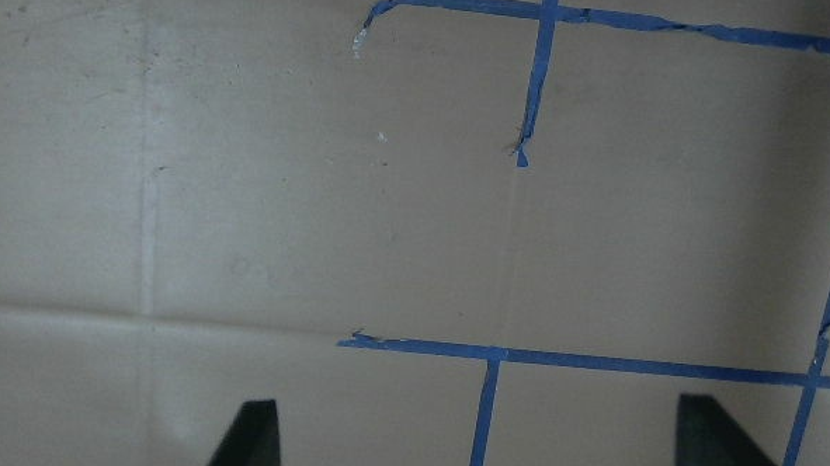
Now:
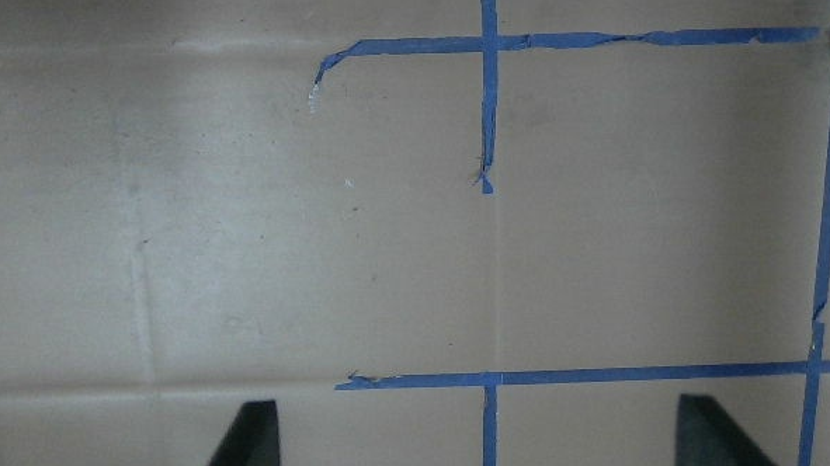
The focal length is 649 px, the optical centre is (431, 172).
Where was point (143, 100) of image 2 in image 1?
[180, 19]
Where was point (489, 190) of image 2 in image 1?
[524, 163]
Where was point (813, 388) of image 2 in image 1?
[808, 401]
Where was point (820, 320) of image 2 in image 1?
[826, 336]
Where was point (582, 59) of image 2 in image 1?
[638, 42]
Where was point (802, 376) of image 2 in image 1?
[799, 389]
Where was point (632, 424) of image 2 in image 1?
[627, 415]
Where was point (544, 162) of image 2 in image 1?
[583, 141]
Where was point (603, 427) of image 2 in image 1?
[598, 414]
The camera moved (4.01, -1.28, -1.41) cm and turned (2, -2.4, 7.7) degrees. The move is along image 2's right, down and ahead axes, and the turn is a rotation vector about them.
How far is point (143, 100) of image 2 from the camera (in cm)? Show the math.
Match in image 1: (180, 19)
Lens distortion: small
With the camera's turn undone = (180, 19) rotated by (-2, 2.4, -7.7) degrees = (196, 77)
Shift in x = 196 − 143 = 53 px
Pixels from centre = 196 − 431 = -235 px
Depth = (focal length × move right − pixels from centre × move ahead) ÷ shift = (649 × 4.01 − (-235) × (-1.41)) ÷ 53 = (2602.49 − 331.35) ÷ 53 = 2271.14 ÷ 53 = 42.9 cm
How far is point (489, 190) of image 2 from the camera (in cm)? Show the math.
Match in image 1: (524, 163)
Lens distortion: small
With the camera's turn undone = (524, 163) rotated by (-2, 2.4, -7.7) degrees = (551, 171)
Shift in x = 551 − 489 = 62 px
Pixels from centre = 551 − 431 = 120 px
Depth = (focal length × move right − pixels from centre × move ahead) ÷ shift = (649 × 4.01 − 120 × (-1.41)) ÷ 62 = (2602.49 − (-169.2)) ÷ 62 = 2771.69 ÷ 62 = 44.7 cm
